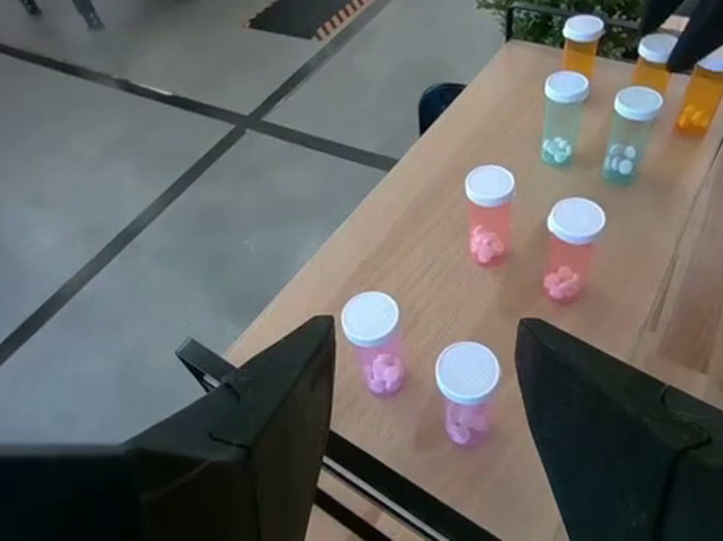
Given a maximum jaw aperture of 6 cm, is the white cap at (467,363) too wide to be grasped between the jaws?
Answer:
No
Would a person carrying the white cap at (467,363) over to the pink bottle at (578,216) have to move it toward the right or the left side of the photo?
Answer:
right
